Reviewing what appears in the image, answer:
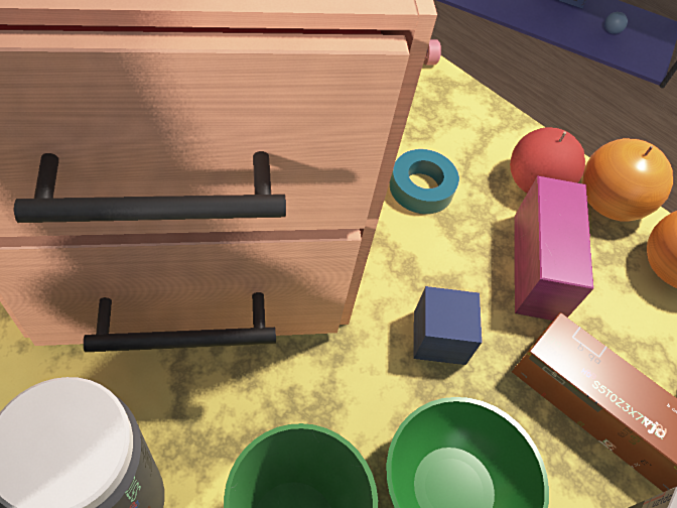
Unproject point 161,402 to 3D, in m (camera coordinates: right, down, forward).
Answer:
(-0.126, 0.106, 0.462)

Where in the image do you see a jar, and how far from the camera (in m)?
(70,451), 0.306 m

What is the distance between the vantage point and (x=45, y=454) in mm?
304

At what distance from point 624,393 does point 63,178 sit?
0.390m

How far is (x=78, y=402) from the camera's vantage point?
0.319m

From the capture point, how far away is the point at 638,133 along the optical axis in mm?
1664

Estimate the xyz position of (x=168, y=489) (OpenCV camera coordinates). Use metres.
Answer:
(-0.113, 0.157, 0.432)

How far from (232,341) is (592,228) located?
35.5cm

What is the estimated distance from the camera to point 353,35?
0.275 m

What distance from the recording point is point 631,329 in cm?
54.1

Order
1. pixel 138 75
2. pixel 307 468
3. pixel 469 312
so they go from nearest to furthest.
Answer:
pixel 138 75, pixel 307 468, pixel 469 312

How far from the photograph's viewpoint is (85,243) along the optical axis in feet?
1.204

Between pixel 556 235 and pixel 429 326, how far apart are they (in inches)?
5.02

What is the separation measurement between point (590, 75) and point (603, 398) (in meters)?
1.507

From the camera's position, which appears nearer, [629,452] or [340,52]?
[340,52]

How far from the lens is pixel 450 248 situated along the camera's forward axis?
22.19 inches

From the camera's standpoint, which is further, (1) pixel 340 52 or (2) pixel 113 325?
(2) pixel 113 325

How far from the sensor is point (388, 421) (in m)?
0.475

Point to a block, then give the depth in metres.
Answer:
[446, 326], 0.476 metres
